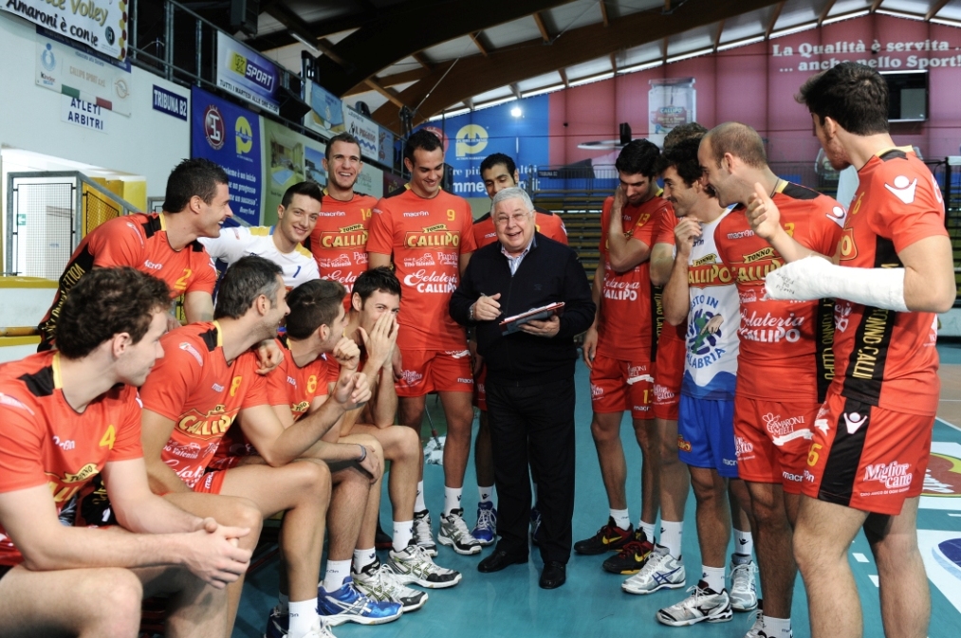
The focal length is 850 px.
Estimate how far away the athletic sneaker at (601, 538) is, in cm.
419.6
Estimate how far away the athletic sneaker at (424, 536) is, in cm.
414.2
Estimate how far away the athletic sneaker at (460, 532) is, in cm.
388.3
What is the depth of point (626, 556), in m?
3.84
